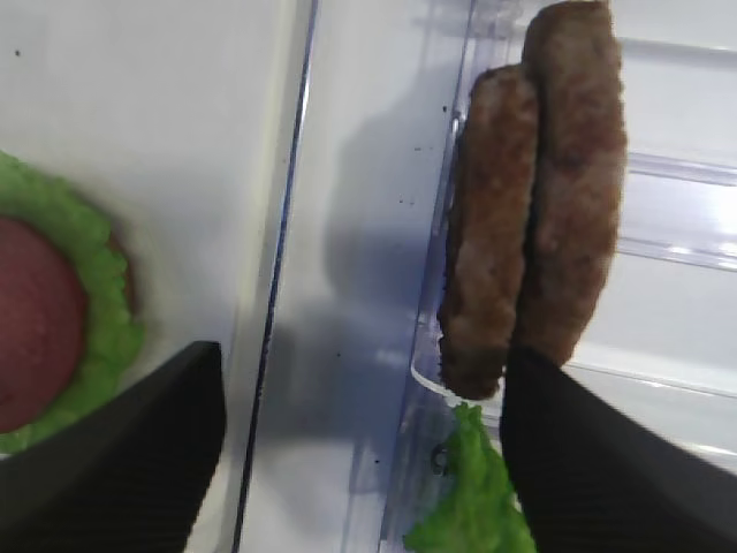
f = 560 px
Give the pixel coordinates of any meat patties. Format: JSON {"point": [498, 196]}
